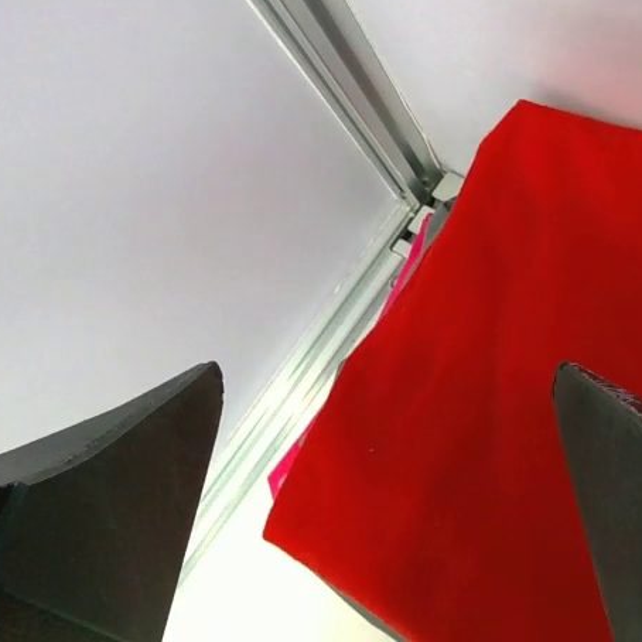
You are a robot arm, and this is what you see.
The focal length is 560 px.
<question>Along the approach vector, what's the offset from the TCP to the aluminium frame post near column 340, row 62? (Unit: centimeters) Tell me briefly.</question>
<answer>About 21.0 centimetres, forward only.</answer>
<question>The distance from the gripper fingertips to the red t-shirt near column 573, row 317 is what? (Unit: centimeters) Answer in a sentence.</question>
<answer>That's about 10.0 centimetres.</answer>
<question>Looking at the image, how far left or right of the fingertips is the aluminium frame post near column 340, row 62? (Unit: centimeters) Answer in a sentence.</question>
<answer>It's 2.3 centimetres left.</answer>
